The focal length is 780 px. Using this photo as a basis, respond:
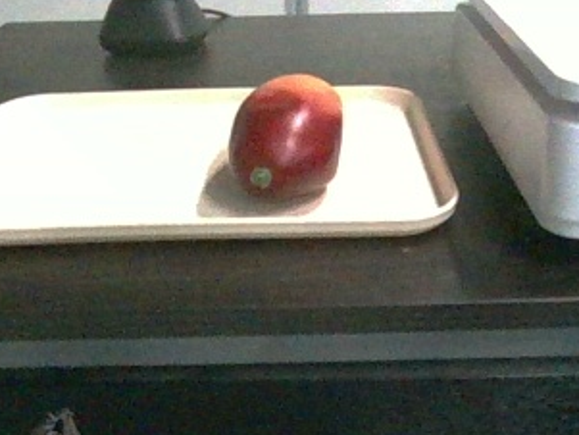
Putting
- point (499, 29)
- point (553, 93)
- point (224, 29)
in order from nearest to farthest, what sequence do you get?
point (553, 93), point (499, 29), point (224, 29)

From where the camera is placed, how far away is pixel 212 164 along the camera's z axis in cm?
48.6

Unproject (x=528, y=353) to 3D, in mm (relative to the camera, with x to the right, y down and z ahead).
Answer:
(108, 61, 343)

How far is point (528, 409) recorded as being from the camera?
354 mm

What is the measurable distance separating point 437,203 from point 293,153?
8.5 centimetres

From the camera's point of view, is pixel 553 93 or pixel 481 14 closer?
pixel 553 93

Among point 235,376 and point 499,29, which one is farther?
point 499,29

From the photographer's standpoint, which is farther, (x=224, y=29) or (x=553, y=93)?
(x=224, y=29)

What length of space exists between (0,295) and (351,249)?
0.167m

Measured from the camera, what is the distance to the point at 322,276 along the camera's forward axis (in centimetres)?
36.4

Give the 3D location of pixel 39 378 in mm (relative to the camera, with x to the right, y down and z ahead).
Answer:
(-116, 75, 360)

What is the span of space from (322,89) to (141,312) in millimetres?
170

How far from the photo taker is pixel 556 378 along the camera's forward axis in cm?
34.8

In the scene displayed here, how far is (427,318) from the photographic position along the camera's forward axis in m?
0.338

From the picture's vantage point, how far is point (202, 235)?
398mm

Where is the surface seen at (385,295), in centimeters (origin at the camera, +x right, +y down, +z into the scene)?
(4.3, 3.5, 34.6)

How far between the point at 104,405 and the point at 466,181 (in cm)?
23.7

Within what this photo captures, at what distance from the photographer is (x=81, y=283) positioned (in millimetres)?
368

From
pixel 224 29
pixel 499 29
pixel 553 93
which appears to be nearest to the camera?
pixel 553 93

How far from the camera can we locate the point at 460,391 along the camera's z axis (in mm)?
352

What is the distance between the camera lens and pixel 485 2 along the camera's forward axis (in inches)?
18.81

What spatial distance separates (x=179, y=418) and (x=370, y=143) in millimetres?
227

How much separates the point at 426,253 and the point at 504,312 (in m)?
0.058
